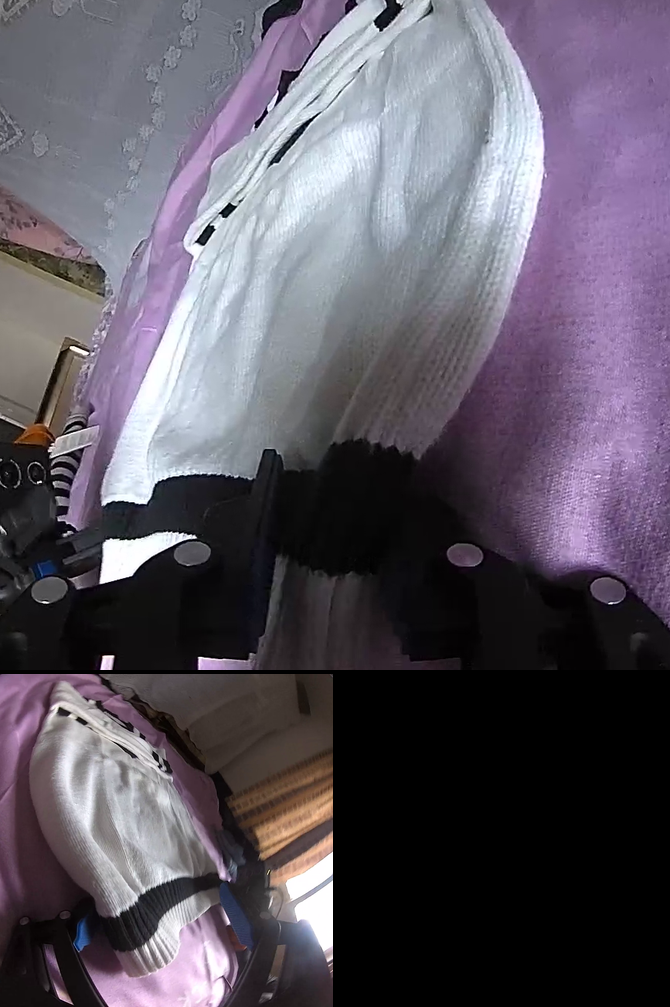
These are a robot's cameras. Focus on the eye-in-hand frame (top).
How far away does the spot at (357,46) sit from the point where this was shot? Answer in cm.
Approximately 26.9 cm.
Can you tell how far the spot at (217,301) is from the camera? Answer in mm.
Approximately 267 mm.
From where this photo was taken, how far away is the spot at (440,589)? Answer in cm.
Approximately 7.0 cm.
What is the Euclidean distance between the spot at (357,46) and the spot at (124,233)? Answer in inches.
Approximately 42.4 in.
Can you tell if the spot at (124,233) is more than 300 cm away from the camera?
No.
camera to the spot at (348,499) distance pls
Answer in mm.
Approximately 94 mm.
